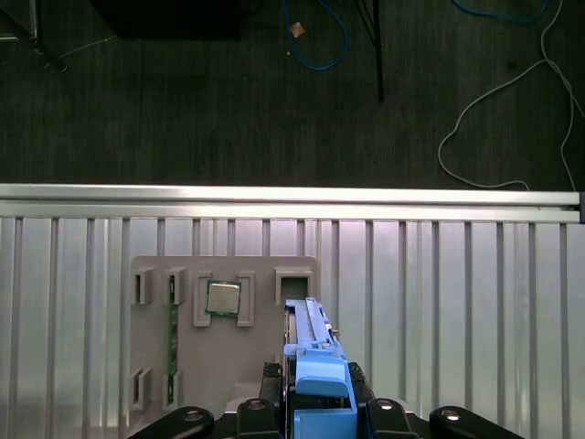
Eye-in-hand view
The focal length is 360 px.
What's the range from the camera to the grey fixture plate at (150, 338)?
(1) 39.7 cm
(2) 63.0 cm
(1)
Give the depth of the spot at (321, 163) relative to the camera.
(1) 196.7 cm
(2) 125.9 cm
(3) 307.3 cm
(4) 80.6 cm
(2)
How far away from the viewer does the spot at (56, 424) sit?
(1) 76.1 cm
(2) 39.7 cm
(2)
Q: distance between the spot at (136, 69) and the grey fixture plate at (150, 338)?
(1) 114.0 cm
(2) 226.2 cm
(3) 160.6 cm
(1)
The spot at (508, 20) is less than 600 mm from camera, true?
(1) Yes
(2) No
(2)
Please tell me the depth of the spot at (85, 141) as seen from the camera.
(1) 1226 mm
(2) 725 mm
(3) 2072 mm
(1)
